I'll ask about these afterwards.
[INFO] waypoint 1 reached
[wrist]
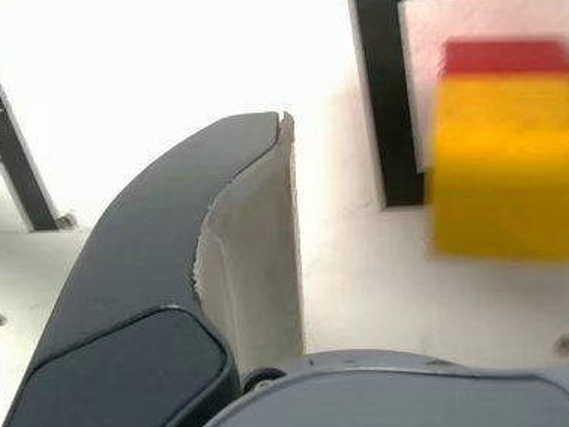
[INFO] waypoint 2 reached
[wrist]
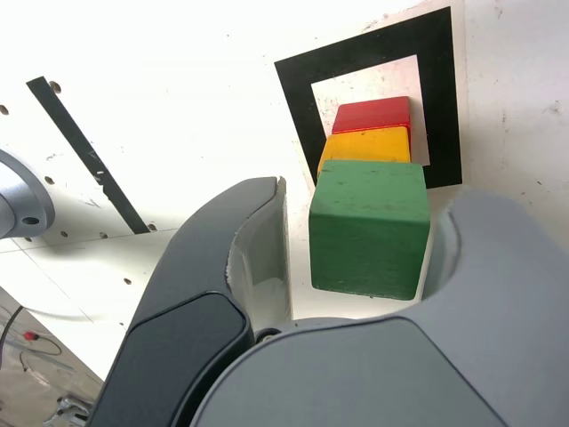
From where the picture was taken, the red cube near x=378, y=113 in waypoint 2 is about 0.191 meters away.
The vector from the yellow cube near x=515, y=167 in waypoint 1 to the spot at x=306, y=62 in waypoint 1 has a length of 0.110 meters.
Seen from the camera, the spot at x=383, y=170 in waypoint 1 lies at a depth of 0.247 meters.
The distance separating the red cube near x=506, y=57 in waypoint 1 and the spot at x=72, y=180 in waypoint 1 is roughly 0.208 meters.
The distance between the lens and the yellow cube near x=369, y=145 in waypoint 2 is 0.166 meters.
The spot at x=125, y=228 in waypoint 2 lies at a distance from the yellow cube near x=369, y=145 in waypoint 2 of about 0.261 meters.
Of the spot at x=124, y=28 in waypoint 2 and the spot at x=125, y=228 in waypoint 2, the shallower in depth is the spot at x=124, y=28 in waypoint 2.
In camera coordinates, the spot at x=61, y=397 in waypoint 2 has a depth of 2.918 meters.
